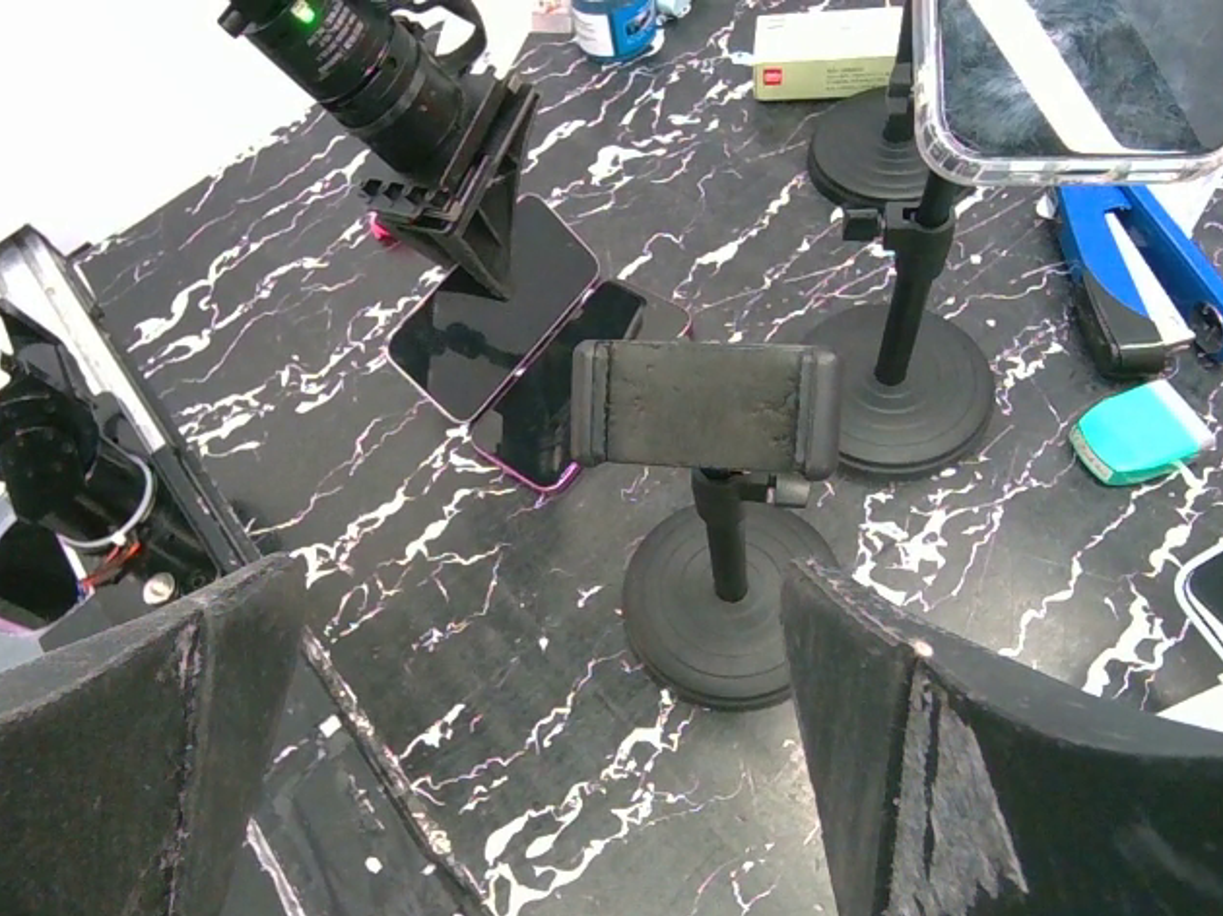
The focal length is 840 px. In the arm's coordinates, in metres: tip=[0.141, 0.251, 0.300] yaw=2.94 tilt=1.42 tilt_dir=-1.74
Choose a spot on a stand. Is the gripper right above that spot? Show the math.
Stand: pixel (715, 557)
Where the gripper would land: (690, 821)
Offset right in the picture ≈ 0.025 m
Offset up in the picture ≈ 0.097 m
Picture right, in the arm's axes = (cos(yaw), sin(yaw)) = (cos(2.94), sin(2.94)) = (-0.980, 0.200)
Picture up, in the arm's axes = (-sin(yaw), cos(yaw)) = (-0.200, -0.980)
Move = offset right * picture right + offset up * picture up = 0.025 * (-0.980, 0.200) + 0.097 * (-0.200, -0.980) = (-0.044, -0.090) m
Goal = tip + move = (0.141, 0.251) + (-0.044, -0.090) = (0.097, 0.161) m
Distance to move = sqrt((-0.044)^2 + (-0.090)^2) = 0.100 m
Lined up (within 0.02 m)? 0.100 >= 0.02, so no
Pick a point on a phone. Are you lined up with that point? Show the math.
Phone: pixel (468, 338)
Where the gripper would land: (690, 821)
Offset right in the picture ≈ -0.120 m
Offset up in the picture ≈ 0.296 m
Picture right, in the arm's axes = (cos(yaw), sin(yaw)) = (cos(2.94), sin(2.94)) = (-0.980, 0.200)
Picture up, in the arm's axes = (-sin(yaw), cos(yaw)) = (-0.200, -0.980)
Move = offset right * picture right + offset up * picture up = -0.120 * (-0.980, 0.200) + 0.296 * (-0.200, -0.980) = (0.058, -0.314) m
Goal = tip + move = (0.141, 0.251) + (0.058, -0.314) = (0.199, -0.063) m
Distance to move = sqrt(0.058^2 + (-0.314)^2) = 0.319 m
Lined up (within 0.02 m)? 0.319 >= 0.02, so no
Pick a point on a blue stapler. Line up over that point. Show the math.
Blue stapler: pixel (1159, 301)
Where the gripper would land: (690, 821)
Offset right in the picture ≈ 0.272 m
Offset up in the picture ≈ 0.243 m
Picture right, in the arm's axes = (cos(yaw), sin(yaw)) = (cos(2.94), sin(2.94)) = (-0.980, 0.200)
Picture up, in the arm's axes = (-sin(yaw), cos(yaw)) = (-0.200, -0.980)
Move = offset right * picture right + offset up * picture up = 0.272 * (-0.980, 0.200) + 0.243 * (-0.200, -0.980) = (-0.315, -0.184) m
Goal = tip + move = (0.141, 0.251) + (-0.315, -0.184) = (-0.174, 0.067) m
Distance to move = sqrt((-0.315)^2 + (-0.184)^2) = 0.365 m
Already lined up (within 0.02 m)? 0.365 >= 0.02, so no
